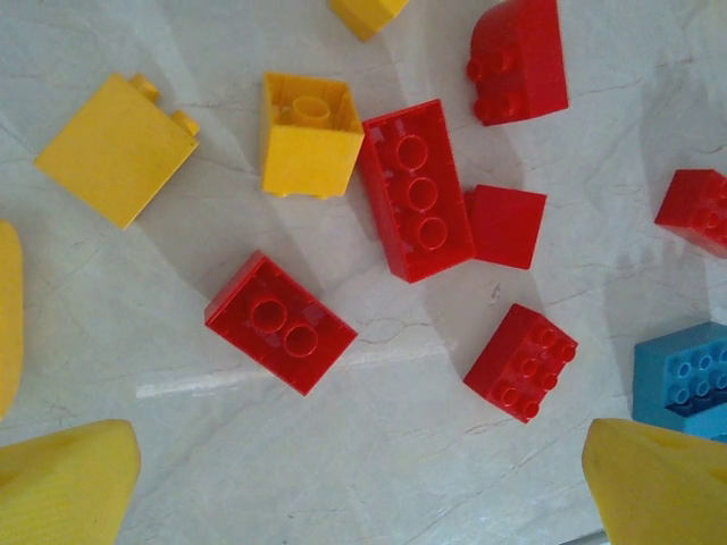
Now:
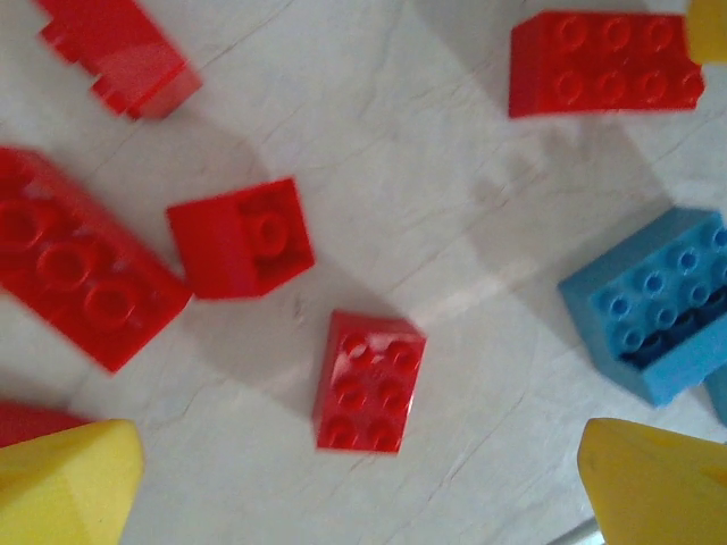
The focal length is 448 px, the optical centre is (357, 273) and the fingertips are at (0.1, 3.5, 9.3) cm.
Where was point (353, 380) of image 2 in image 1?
[527, 356]
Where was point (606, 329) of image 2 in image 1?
[667, 384]
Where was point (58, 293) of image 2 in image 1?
[408, 210]
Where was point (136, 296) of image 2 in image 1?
[449, 236]
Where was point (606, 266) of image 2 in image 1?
[672, 342]
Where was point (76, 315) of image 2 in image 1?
[411, 231]
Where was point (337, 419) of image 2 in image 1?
[506, 382]
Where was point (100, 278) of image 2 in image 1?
[436, 213]
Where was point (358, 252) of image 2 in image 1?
[545, 269]
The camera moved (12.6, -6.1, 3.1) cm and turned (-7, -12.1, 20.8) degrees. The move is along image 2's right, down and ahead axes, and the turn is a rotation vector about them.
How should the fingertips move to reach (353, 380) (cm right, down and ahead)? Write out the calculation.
In image 1: (527, 356)
Lens distortion: small
With the camera's turn undone = (527, 356) rotated by (7, 12.1, -20.8) degrees = (654, 217)
Disparity in x = 654 - 353 = 301 px
Pixels from centre = 654 - 357 = 297 px
Depth = (focal length * move right - pixels from centre * move ahead) / disparity = (448 * 12.6 - 297 * 3.1) / 301 = (5644.8 - 920.7) / 301 = 4724.1 / 301 = 15.7 cm
Right of the camera = (x - centre x) * depth / focal length = (353 - 357) * 15.7 / 448 = -0.1 cm
Down from the camera = (y - centre y) * depth / focal length = (380 - 273) * 15.7 / 448 = 3.7 cm
Offset = (right, down, depth) - fingertips = (-0.1, 3.7, 15.7) - (0.1, 3.5, 9.3) = (-0.2, 0.2, 6.4) cm
Between the fingers? no
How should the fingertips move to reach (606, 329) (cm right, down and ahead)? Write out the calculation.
In image 1: (667, 384)
Lens distortion: small
With the camera's turn undone = (667, 384) rotated by (7, 12.1, -20.8) degrees = (843, 187)
Disparity in x = 843 - 606 = 237 px
Pixels from centre = 843 - 357 = 486 px
Depth = (focal length * move right - pixels from centre * move ahead) / disparity = (448 * 12.6 - 486 * 3.1) / 237 = (5644.8 - 1506.6) / 237 = 4138.2 / 237 = 17.5 cm
Right of the camera = (x - centre x) * depth / focal length = (606 - 357) * 17.5 / 448 = 9.7 cm
Down from the camera = (y - centre y) * depth / focal length = (329 - 273) * 17.5 / 448 = 2.2 cm
Offset = (right, down, depth) - fingertips = (9.7, 2.2, 17.5) - (0.1, 3.5, 9.3) = (9.6, -1.3, 8.2) cm
Between the fingers? no
